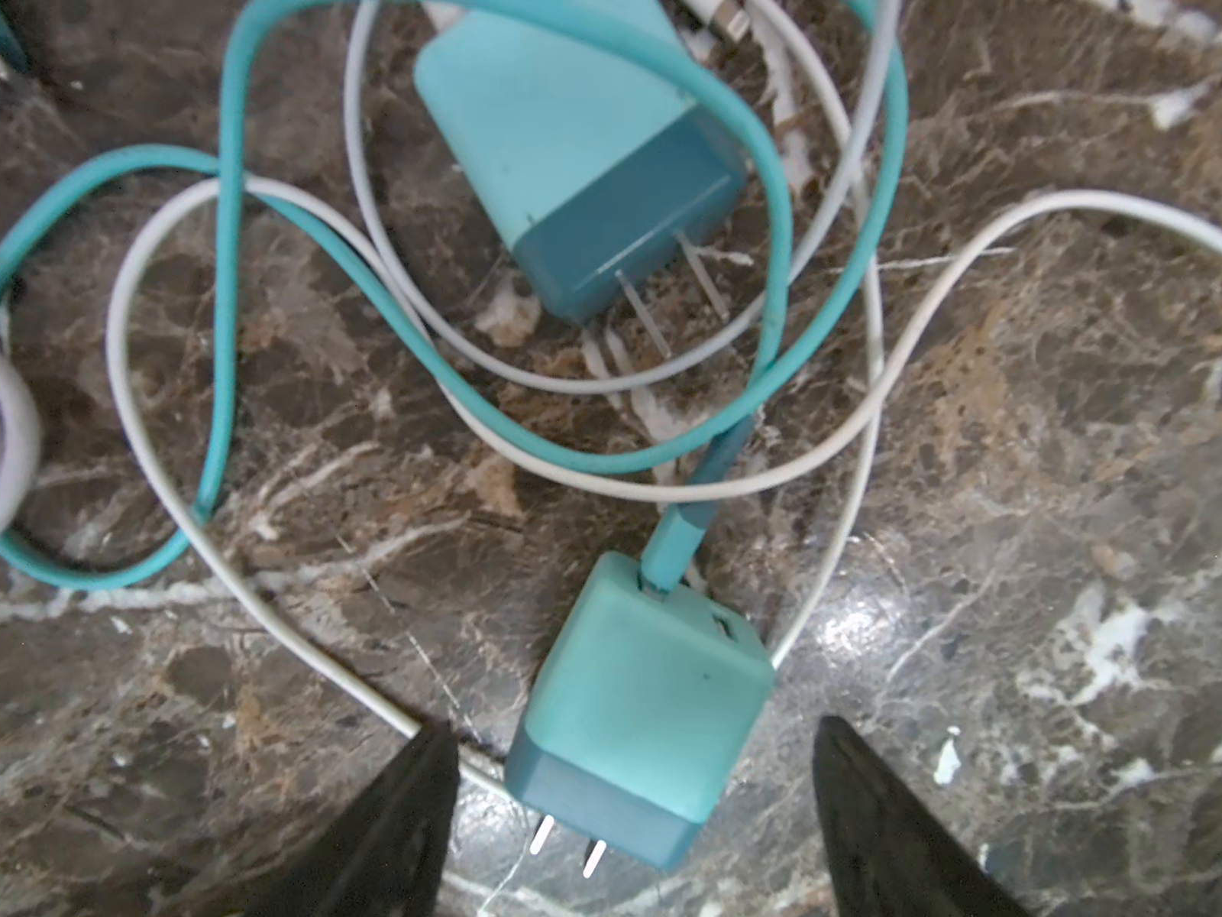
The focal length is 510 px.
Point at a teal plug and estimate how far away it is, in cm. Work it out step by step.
Location: (654, 685)
Opposite edges: (541, 668), (732, 767)
Apparent size = sqrt((732 - 541)^2 + (767 - 668)^2) = 215 px
Actual size ≈ 4.1 cm
Depth = focal length * actual size / apparent size = 510 * 4.1 / 215 = 9.7 cm
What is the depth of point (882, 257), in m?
0.110
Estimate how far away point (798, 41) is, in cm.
10.1
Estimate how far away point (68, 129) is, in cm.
10.6
